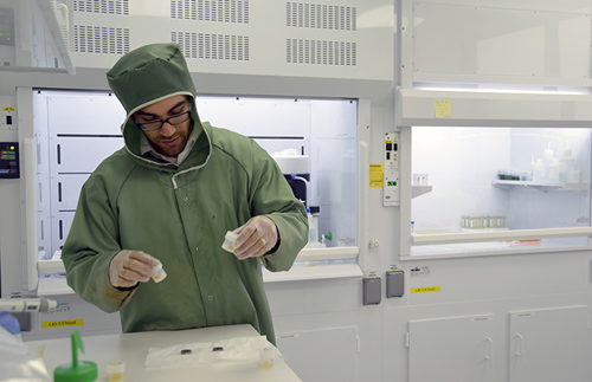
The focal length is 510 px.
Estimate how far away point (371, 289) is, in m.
2.90
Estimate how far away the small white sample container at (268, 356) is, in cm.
126.8
